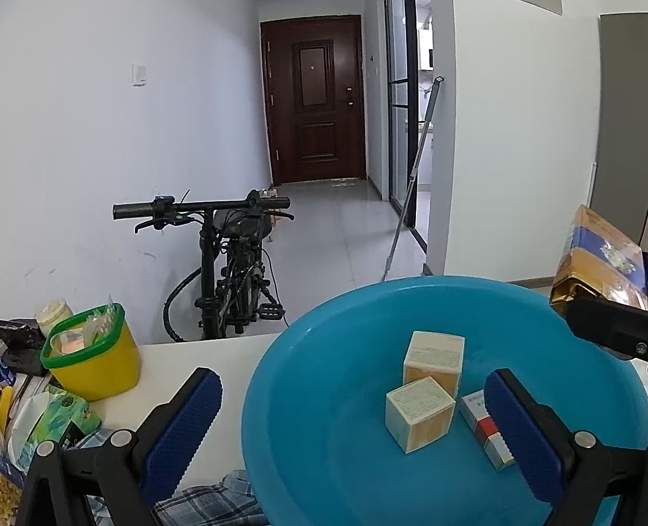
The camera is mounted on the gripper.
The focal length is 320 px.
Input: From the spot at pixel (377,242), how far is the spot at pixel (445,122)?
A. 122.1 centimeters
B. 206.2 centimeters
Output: A
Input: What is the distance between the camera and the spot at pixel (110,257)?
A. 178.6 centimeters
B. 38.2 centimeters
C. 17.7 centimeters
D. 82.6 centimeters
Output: D
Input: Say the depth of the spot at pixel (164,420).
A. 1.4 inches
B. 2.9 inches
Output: B
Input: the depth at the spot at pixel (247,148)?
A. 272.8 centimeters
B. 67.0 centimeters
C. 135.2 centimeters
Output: A
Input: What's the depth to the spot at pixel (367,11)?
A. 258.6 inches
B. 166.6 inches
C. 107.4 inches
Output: C
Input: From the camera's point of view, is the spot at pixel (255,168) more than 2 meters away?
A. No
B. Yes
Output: B
